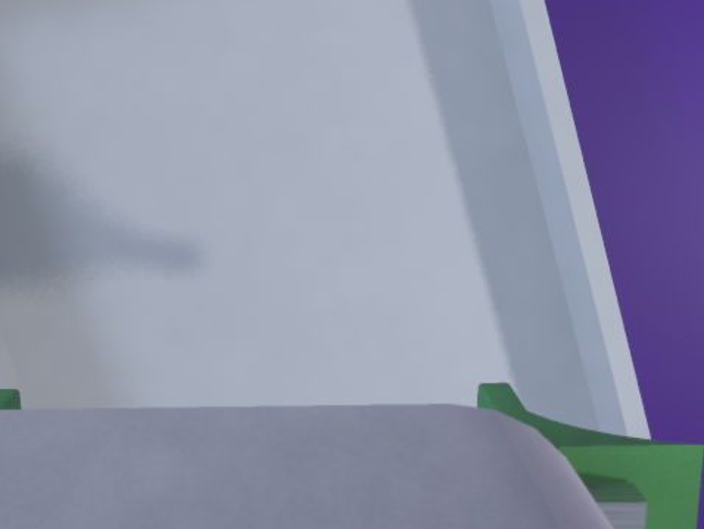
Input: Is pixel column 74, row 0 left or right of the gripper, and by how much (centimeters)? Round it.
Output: 5 left
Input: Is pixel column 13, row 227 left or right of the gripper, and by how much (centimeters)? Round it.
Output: 8 left
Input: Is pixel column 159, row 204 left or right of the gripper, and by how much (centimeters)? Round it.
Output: 3 left
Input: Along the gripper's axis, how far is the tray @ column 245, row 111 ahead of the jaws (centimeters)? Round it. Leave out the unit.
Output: 7
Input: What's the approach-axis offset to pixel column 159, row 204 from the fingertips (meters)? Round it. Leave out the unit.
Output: 0.07
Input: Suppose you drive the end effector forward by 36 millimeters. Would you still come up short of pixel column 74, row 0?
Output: Yes
